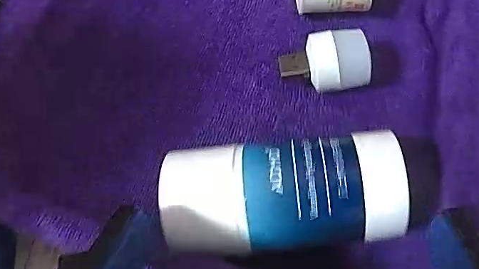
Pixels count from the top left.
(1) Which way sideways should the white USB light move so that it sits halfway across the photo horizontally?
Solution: left
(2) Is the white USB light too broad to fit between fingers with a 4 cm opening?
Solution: no
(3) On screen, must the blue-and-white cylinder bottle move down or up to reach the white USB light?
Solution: up
